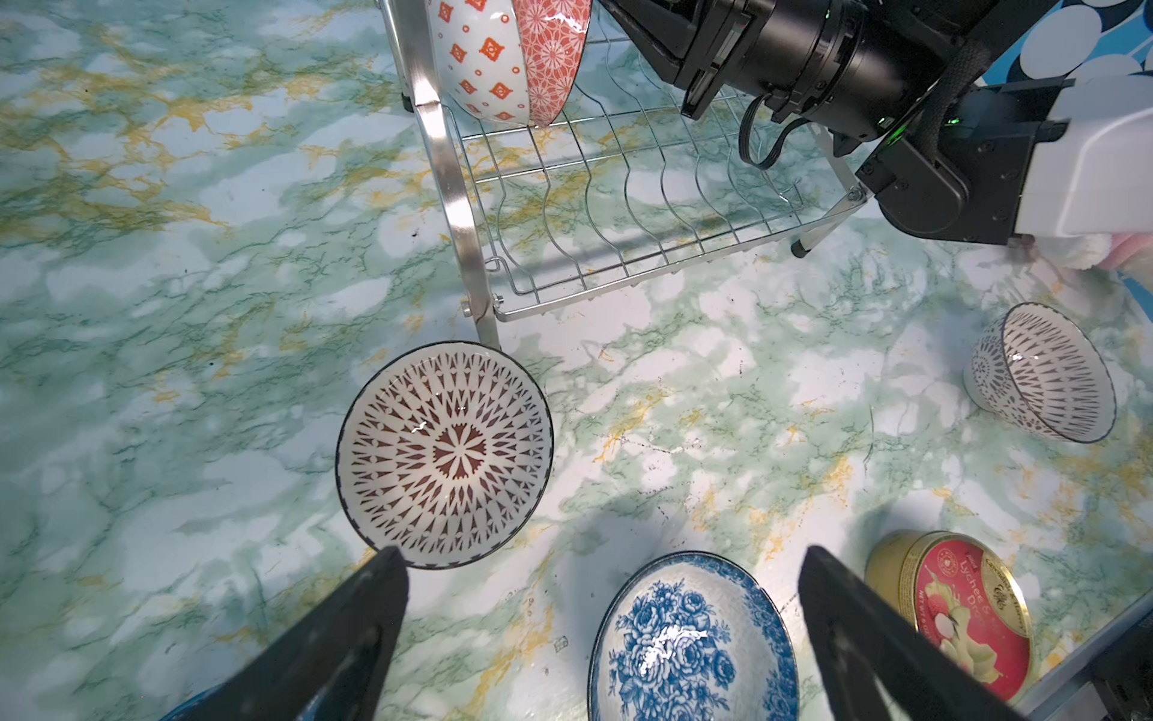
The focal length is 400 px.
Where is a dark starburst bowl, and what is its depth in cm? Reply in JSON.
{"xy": [445, 454], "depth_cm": 26.6}
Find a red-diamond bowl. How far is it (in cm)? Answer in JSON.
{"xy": [481, 56], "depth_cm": 24.0}
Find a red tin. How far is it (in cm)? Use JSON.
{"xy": [961, 623], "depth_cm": 27.3}
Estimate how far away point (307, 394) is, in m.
0.272
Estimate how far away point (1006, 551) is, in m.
0.344
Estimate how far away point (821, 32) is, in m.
0.211
